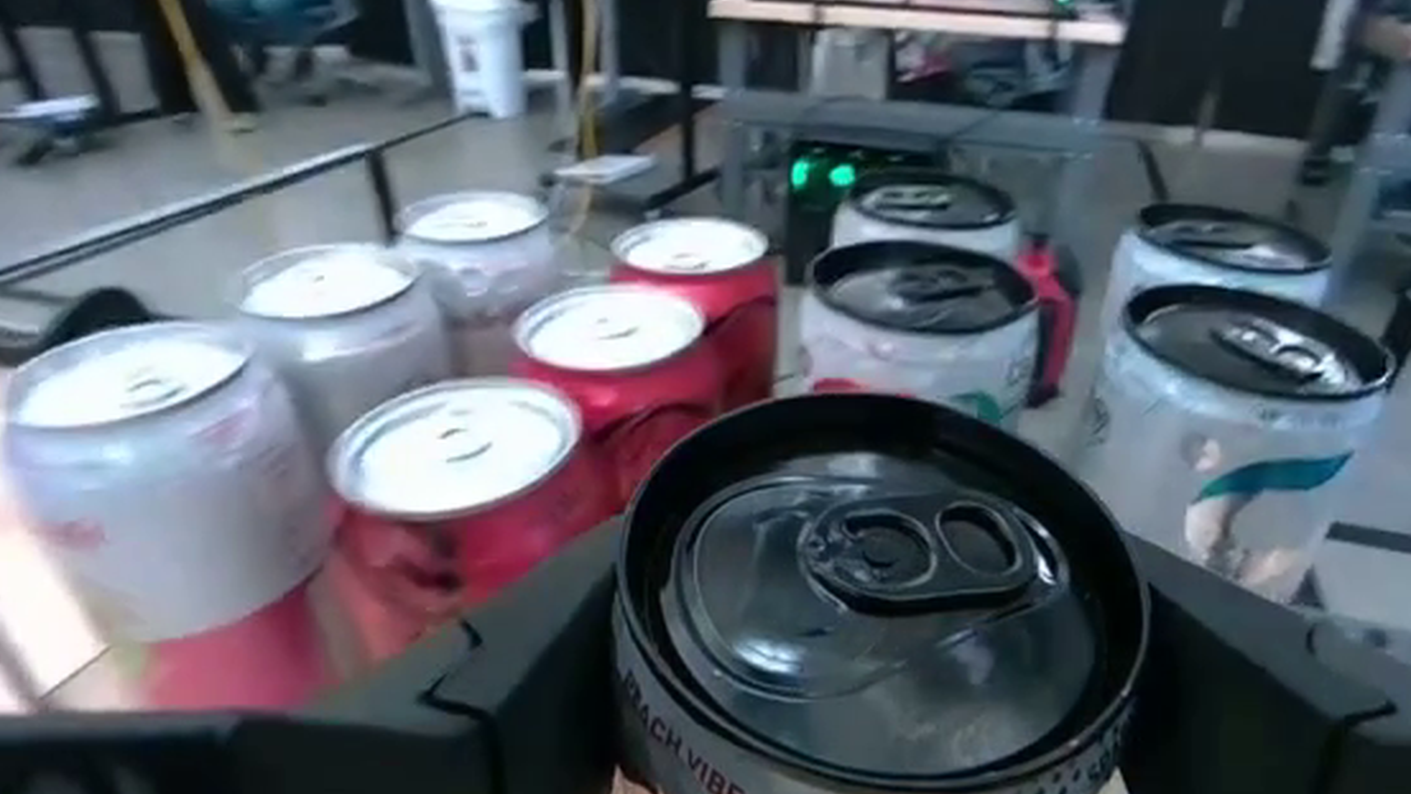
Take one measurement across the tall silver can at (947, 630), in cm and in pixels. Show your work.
Real span ≈ 5.4 cm
Edge pixels: (613, 630), (1146, 630)
Span in the image = 1146 − 613 = 533 px
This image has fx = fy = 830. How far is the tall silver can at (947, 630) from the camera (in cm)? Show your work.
Distance = focal length × real span ÷ span in the image = 830 × 5.4 ÷ 533 = 8.4 cm
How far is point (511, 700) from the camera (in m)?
0.065
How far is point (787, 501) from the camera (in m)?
0.102
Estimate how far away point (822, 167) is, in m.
2.664
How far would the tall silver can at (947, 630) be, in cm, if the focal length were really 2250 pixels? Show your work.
Distance = focal length × real span ÷ span in the image = 2250 × 5.4 ÷ 533 = 22.8 cm
